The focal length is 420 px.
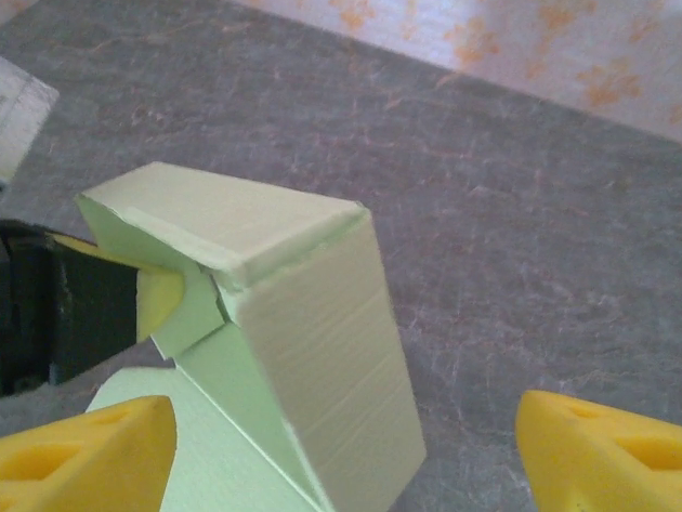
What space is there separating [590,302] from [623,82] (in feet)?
0.75

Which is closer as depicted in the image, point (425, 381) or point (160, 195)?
point (160, 195)

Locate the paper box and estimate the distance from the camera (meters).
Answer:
[318,333], 0.105 meters

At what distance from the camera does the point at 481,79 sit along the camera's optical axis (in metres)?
0.47

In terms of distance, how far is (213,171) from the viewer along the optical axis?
411mm

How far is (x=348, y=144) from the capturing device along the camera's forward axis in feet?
1.40

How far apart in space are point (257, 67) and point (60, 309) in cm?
40.1

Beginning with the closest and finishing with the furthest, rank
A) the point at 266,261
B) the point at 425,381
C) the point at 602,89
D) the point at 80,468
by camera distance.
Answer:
the point at 80,468 → the point at 266,261 → the point at 425,381 → the point at 602,89

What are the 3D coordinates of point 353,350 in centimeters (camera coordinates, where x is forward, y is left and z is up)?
(11.4, -0.3, -2.5)

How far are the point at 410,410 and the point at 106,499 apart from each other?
0.302 feet

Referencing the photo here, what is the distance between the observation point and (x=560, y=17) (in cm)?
38.8

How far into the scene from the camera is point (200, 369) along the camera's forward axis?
22.7 cm

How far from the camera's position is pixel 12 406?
1.000 feet

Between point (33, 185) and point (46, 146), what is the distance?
0.171 ft

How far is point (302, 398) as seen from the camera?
10.6cm

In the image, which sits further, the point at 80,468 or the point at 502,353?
the point at 502,353

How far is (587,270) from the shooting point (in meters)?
0.35

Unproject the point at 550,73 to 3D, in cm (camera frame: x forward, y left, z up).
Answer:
(43.2, -21.7, 18.9)
